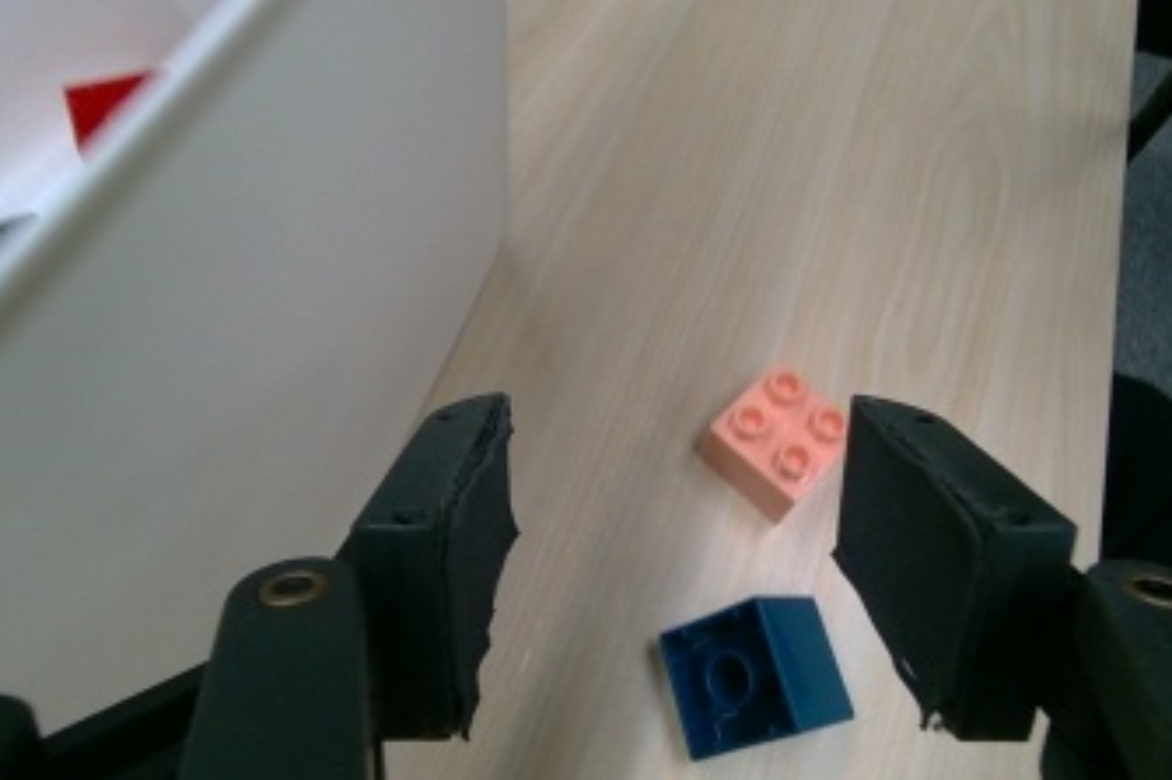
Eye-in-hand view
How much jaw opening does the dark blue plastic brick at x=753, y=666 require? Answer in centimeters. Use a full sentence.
To fit around the dark blue plastic brick at x=753, y=666, the fingers should spread 4.0 centimeters.
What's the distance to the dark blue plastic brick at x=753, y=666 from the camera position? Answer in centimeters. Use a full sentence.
Along the camera's viewing axis, the dark blue plastic brick at x=753, y=666 is 18.2 centimeters out.
